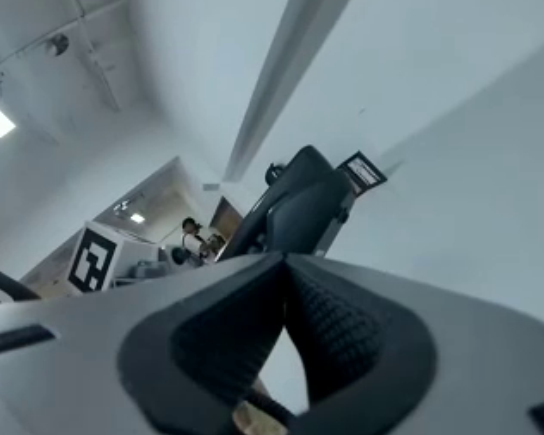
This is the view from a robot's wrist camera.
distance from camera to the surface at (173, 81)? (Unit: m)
1.93 m.
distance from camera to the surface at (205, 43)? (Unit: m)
1.21 m.
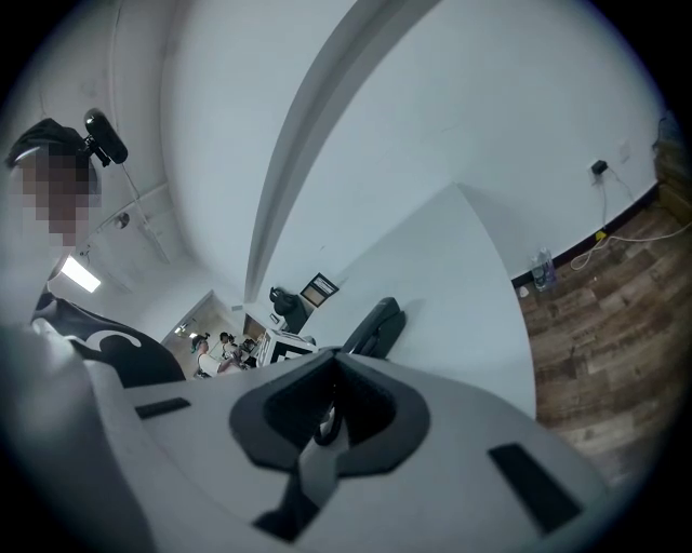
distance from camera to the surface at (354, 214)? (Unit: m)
0.86 m.
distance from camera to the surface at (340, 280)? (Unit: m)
1.01 m.
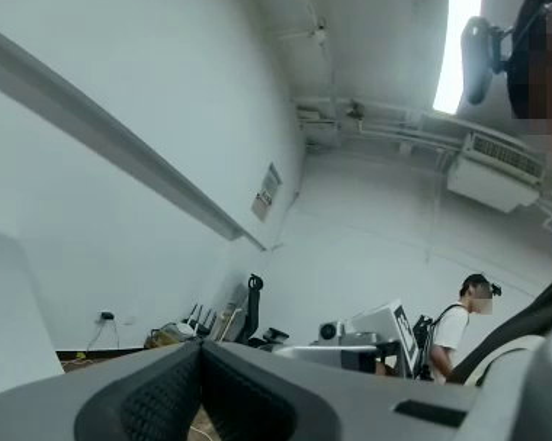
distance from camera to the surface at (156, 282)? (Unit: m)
1.36 m.
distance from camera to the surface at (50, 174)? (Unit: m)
0.61 m.
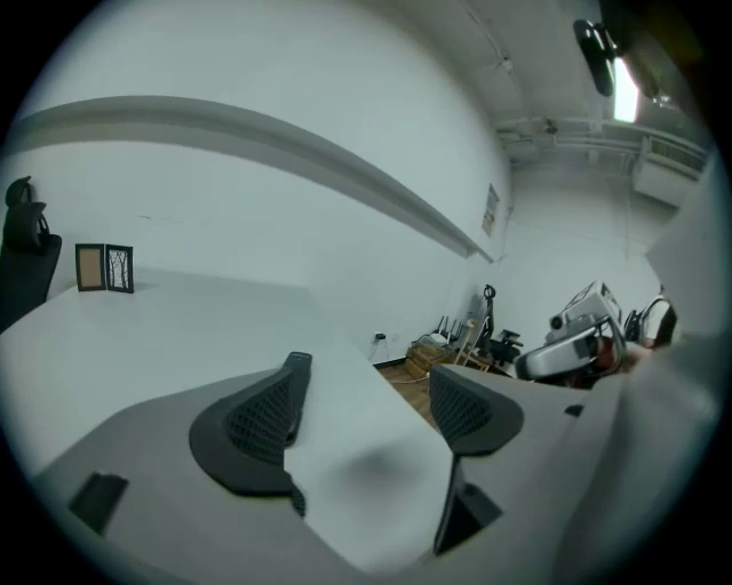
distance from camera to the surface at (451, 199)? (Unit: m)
1.10 m.
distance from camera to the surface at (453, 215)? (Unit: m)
1.16 m.
